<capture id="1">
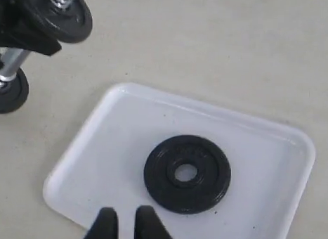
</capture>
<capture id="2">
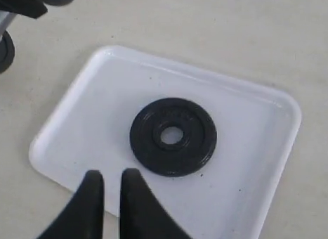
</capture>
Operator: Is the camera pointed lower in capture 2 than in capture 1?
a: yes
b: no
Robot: a: yes
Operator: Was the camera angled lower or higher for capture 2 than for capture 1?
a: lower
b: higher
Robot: a: lower
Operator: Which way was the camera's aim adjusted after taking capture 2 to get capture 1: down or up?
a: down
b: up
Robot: b: up
